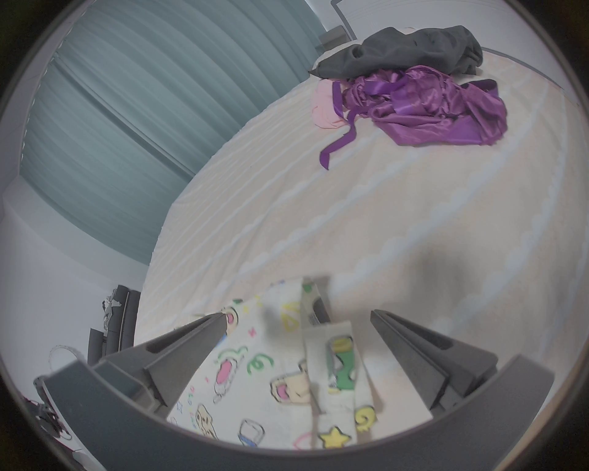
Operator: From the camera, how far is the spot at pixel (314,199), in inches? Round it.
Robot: 8 inches
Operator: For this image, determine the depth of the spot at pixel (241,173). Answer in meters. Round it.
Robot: 0.42 meters
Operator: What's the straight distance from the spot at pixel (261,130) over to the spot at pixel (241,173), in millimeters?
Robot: 289 millimeters
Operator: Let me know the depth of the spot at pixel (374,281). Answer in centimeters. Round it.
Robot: 12 centimeters
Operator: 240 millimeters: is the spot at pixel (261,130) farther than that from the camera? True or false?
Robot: true
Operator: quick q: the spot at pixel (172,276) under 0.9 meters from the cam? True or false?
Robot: true
